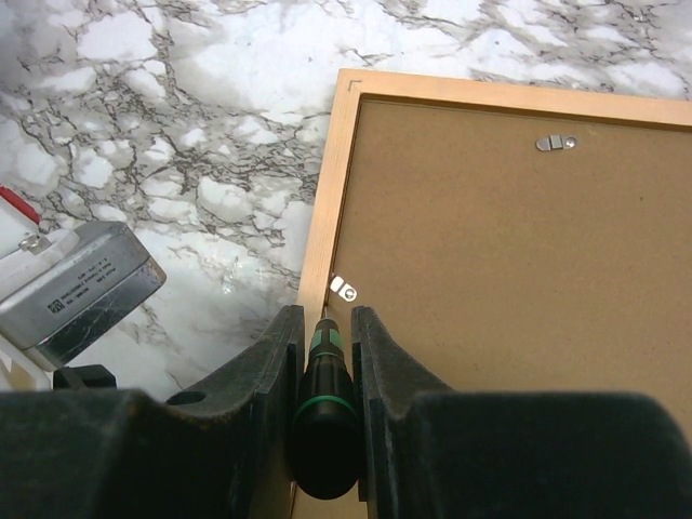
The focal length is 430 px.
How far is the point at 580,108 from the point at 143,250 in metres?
0.24

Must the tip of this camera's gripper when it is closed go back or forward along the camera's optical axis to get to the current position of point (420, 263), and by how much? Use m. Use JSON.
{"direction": "forward", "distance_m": 0.086}

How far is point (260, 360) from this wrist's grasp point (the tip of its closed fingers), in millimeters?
58

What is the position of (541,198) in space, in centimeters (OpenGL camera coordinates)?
(10.7, 3.5, -23.6)

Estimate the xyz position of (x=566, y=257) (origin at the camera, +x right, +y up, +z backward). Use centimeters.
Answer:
(11.8, 0.2, -22.8)

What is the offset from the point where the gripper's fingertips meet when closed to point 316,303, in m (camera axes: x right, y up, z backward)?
(-0.011, -0.003, -0.080)

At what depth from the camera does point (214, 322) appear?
25.0 centimetres

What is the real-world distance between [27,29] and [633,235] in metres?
0.42

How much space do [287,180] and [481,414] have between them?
242mm

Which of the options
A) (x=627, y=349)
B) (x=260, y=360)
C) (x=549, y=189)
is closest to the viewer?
(x=260, y=360)

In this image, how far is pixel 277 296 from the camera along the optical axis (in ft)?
0.82

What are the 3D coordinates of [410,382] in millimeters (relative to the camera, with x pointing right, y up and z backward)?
(12, -23, -82)

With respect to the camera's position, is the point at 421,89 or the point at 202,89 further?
the point at 202,89

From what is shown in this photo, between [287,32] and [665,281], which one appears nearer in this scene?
[665,281]

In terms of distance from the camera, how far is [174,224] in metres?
0.26

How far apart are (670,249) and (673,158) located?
0.172 ft

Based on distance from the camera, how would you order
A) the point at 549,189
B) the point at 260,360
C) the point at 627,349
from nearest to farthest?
the point at 260,360 → the point at 627,349 → the point at 549,189

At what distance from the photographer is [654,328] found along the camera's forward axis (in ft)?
0.71

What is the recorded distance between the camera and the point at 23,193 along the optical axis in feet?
0.91

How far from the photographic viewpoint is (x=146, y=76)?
0.28 meters

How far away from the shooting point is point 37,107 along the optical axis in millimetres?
288

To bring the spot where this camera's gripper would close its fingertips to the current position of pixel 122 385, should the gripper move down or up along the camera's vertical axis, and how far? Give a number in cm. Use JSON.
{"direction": "down", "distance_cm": 5.3}

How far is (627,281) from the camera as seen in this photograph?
0.22 metres

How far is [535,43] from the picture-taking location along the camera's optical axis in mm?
264

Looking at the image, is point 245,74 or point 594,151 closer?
point 594,151

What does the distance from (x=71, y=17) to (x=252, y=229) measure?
0.694ft

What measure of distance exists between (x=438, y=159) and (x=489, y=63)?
3.04 inches
